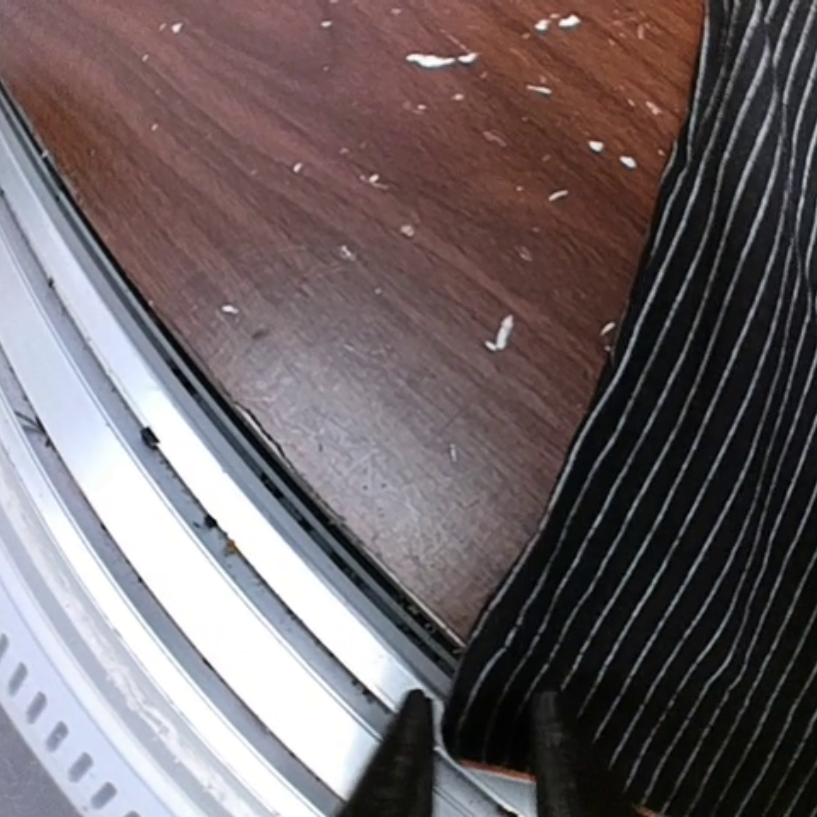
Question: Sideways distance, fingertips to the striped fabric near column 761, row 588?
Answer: Right by 56 mm

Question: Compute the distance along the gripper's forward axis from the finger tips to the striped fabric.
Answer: 17 mm

